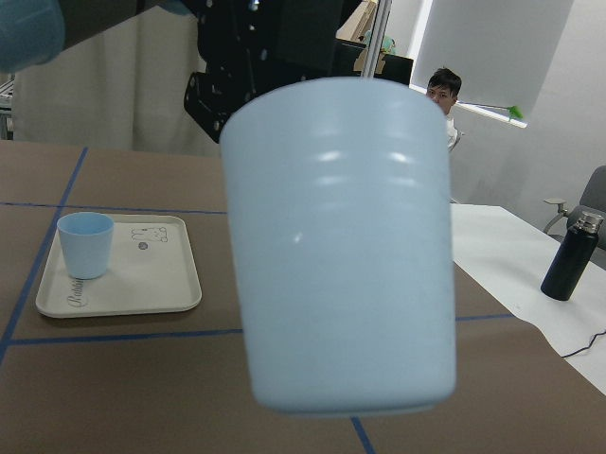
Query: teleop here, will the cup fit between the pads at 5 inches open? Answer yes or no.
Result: Yes.
